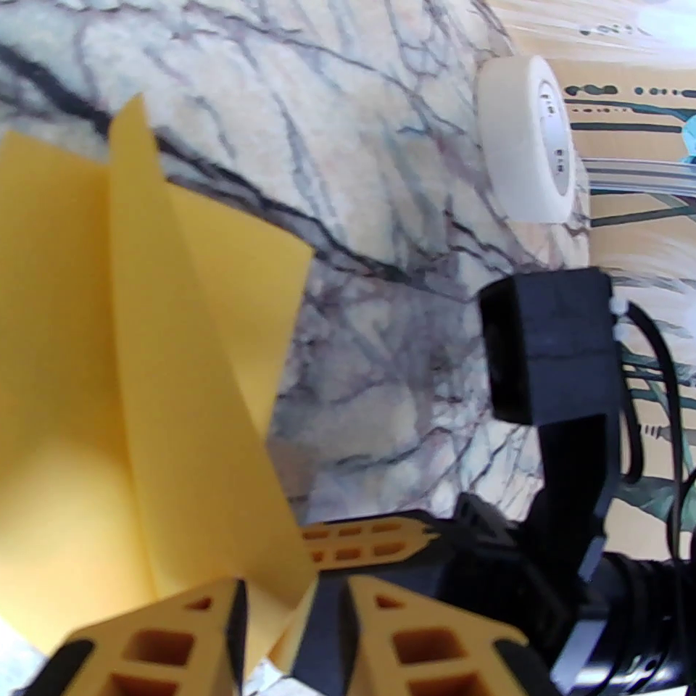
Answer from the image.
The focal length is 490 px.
[request] what correction lines the end effector up with the yellow sheet @ column 104, row 478? horizontal and vertical
In millimeters, please. Tell me briefly.
[reply] About 41 mm left and 6 mm up.
[request] Depth estimate for the tape roll @ column 526, row 138, please. In millimeters, please. Tell me briefly.
[reply] Depth: 227 mm.
[request] Does the tape roll @ column 526, row 138 lie left or right of the jaws? Tell me briefly.
[reply] right
[request] How far is the tape roll @ column 526, row 138 from the tool's pointing line, up or down, in the wrist camera image? In millimeters, please. Tell me briefly.
[reply] Looks like 88 mm up.
